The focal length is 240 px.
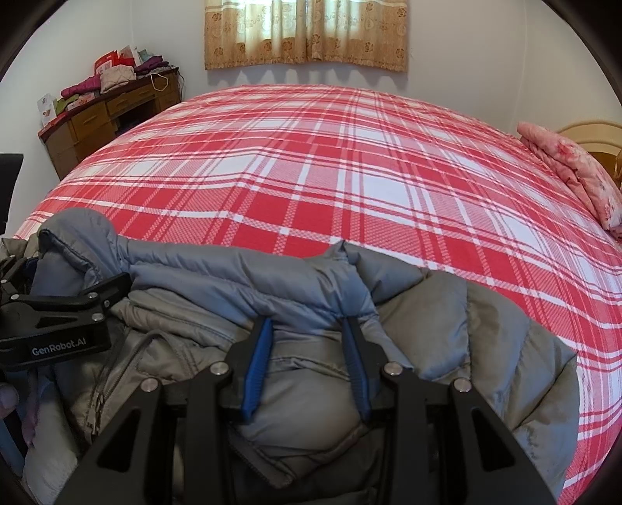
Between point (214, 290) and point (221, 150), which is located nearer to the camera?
point (214, 290)

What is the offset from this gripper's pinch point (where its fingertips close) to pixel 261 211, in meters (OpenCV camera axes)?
(-0.033, -0.078, 0.051)

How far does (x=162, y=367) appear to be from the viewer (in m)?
0.10

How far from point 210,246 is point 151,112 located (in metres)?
2.06

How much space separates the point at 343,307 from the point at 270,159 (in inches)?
7.53

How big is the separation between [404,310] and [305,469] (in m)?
0.09

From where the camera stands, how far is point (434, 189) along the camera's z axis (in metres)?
0.21

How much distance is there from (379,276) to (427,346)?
4.6 centimetres

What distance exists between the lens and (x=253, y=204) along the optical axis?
18.6 centimetres

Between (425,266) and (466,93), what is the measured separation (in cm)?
205.6

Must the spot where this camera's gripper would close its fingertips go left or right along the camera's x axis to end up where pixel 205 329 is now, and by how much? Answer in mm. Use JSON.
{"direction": "left", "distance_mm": 50}

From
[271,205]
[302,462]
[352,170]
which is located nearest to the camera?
[302,462]

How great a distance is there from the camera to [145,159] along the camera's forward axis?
0.28 m

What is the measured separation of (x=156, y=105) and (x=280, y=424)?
2.12m

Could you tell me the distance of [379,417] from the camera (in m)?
0.06

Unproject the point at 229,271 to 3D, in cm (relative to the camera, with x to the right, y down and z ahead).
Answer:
(-3.9, 0.3, 12.3)

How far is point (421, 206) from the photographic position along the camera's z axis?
7.46 inches

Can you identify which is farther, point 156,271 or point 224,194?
point 224,194

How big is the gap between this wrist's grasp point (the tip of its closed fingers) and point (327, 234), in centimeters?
6.8

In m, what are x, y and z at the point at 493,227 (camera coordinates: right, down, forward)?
(0.184, -0.037, 0.175)

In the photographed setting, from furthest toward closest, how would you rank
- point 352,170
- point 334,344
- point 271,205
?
point 352,170
point 271,205
point 334,344

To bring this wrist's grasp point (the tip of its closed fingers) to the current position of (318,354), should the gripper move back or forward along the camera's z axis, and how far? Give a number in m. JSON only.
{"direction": "back", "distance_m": 0.026}

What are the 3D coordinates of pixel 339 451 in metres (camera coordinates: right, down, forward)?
(0.014, 0.072, 0.071)

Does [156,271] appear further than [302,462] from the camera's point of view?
Yes

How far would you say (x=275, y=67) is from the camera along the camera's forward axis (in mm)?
1400

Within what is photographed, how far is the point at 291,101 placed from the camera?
46.8cm

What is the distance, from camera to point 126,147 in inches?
13.57
